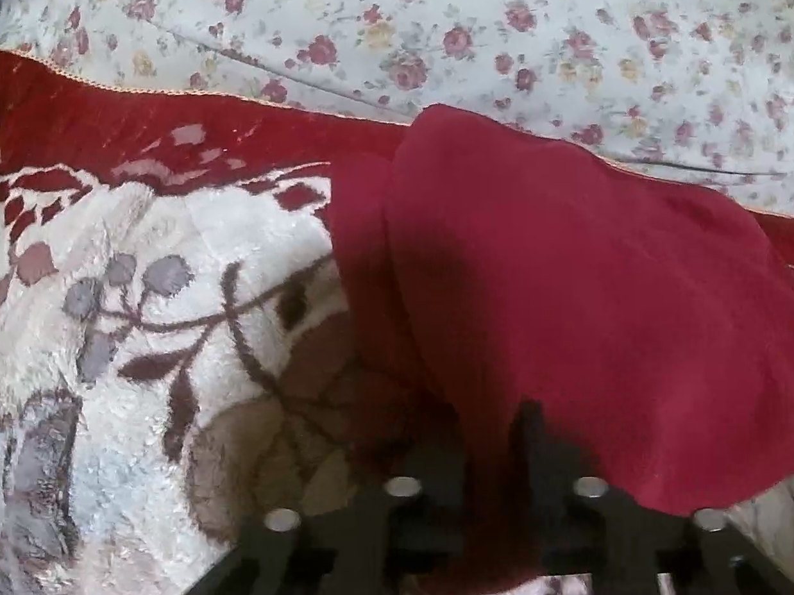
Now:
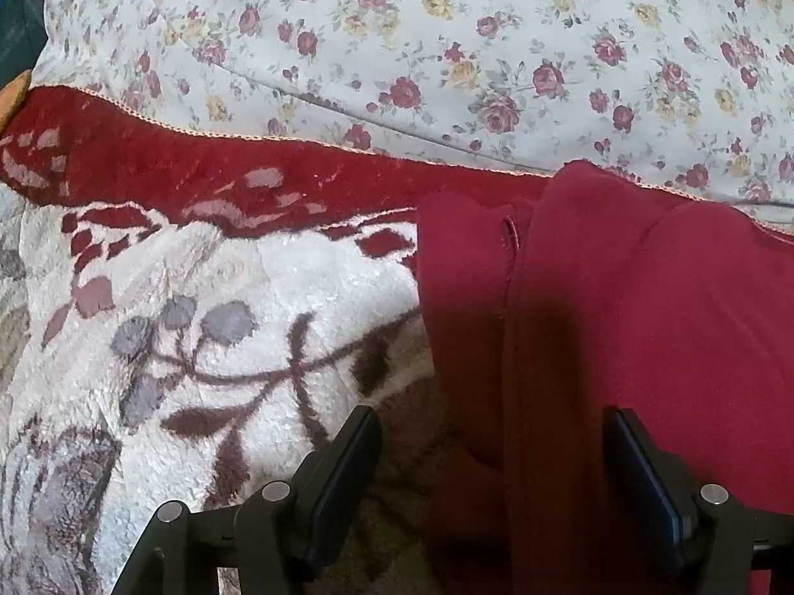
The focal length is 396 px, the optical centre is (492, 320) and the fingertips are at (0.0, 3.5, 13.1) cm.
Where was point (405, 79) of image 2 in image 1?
[323, 38]
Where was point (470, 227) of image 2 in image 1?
[370, 184]
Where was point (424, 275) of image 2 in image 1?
[336, 226]
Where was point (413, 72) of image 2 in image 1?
[332, 31]
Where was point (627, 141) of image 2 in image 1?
[527, 100]
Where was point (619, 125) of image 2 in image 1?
[521, 86]
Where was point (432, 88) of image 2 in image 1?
[348, 47]
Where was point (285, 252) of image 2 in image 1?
[211, 208]
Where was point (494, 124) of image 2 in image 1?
[402, 81]
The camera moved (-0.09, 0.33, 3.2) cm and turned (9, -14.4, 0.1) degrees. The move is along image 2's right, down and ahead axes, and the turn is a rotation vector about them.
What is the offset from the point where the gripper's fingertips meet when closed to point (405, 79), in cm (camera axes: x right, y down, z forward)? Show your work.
Match in image 1: (323, 38)
Lens distortion: too large to triangulate
Depth ≈ 25.8 cm
Right of the camera ≈ -6.7 cm
Down from the camera ≈ -18.4 cm
From the fingertips = (right, down, depth) − fingertips = (-6.7, -18.4, 25.8) − (0.0, 3.5, 13.1) = (-6.7, -21.9, 12.7) cm
Would closing now pinch that exact spot? no
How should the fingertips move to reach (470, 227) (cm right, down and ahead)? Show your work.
Match in image 1: (370, 184)
Lens distortion: too large to triangulate
Depth ≈ 19.1 cm
Right of the camera = (x − centre x) × depth ÷ focal length = (470 − 492) × 19.1 ÷ 396 = -1.1 cm
Down from the camera = (y − centre y) × depth ÷ focal length = (227 − 320) × 19.1 ÷ 396 = -4.5 cm
From the fingertips = (right, down, depth) − fingertips = (-1.1, -4.5, 19.1) − (0.0, 3.5, 13.1) = (-1.1, -8.0, 6.0) cm
Would closing now pinch that exact spot? no
